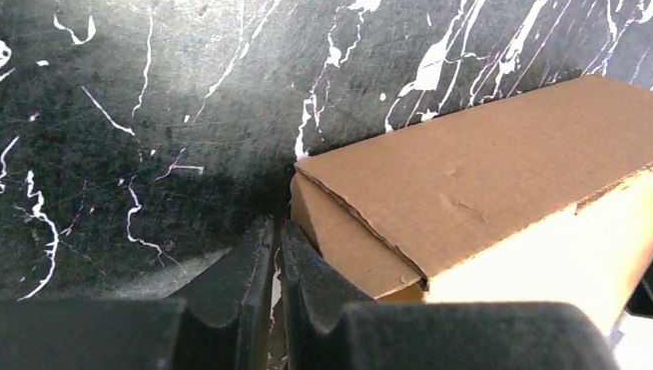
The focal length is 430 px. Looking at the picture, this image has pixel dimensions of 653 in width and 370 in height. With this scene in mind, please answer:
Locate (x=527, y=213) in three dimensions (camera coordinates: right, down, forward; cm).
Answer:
(5.8, 0.8, 13.2)

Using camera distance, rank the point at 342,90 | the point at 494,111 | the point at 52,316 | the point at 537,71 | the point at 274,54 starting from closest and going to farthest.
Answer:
the point at 52,316 → the point at 274,54 → the point at 342,90 → the point at 494,111 → the point at 537,71

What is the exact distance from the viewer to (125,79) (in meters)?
0.10

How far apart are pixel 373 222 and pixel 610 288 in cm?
15.9

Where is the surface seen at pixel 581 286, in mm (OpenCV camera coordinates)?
(104, 42, 188)

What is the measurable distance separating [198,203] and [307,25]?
2.43 inches

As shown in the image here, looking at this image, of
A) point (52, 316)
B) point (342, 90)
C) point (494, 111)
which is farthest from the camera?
point (494, 111)

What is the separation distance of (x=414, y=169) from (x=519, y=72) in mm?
87

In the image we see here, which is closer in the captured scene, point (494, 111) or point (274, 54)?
point (274, 54)

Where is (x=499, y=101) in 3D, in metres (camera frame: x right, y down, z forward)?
(0.074, -0.036, 0.191)

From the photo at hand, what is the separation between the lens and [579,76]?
0.749 feet

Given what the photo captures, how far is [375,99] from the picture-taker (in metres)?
0.15

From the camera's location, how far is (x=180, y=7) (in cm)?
9.9

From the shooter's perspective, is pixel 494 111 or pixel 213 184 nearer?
pixel 213 184

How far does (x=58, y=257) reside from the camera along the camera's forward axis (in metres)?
0.11

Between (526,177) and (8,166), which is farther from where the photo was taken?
(526,177)

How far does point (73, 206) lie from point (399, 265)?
8.6 cm

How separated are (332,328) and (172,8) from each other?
0.289 ft

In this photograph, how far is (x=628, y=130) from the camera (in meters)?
0.18

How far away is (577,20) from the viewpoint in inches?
7.98

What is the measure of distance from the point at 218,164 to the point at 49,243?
0.05 m

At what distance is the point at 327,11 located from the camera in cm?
12.4

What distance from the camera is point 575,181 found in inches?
5.79
